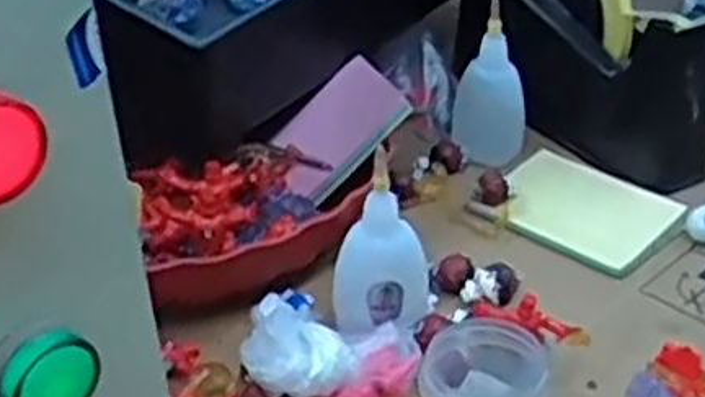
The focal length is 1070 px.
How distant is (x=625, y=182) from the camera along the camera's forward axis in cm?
62.2

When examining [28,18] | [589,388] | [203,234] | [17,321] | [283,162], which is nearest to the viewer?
[28,18]

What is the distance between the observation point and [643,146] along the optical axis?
669 millimetres

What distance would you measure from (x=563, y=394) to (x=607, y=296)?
0.278ft

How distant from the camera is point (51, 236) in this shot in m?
0.307

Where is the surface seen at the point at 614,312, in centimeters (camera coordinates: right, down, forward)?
(13.4, 5.9, 54.1)

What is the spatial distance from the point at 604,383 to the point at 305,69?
0.301 metres

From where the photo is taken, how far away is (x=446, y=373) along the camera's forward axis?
0.495 m

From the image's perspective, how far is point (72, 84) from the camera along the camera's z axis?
0.292 m

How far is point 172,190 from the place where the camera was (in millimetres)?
572

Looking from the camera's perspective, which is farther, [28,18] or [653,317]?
[653,317]

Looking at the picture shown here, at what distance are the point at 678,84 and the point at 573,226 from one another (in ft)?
0.335

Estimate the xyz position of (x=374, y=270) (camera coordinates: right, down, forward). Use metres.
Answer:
(0.010, 0.034, 0.504)

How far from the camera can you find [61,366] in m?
0.309

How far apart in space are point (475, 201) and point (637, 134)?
125 millimetres

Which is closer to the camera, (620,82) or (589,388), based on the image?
(589,388)

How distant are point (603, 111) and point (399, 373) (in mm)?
264

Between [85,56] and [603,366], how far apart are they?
31.4 cm

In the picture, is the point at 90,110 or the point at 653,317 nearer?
the point at 90,110

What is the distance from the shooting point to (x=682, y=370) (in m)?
0.487

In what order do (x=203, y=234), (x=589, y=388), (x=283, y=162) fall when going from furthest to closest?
(x=283, y=162) > (x=203, y=234) > (x=589, y=388)

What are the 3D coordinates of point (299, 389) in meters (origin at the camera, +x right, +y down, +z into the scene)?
(-0.022, 0.081, 0.457)

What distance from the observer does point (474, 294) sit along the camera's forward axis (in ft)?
1.777
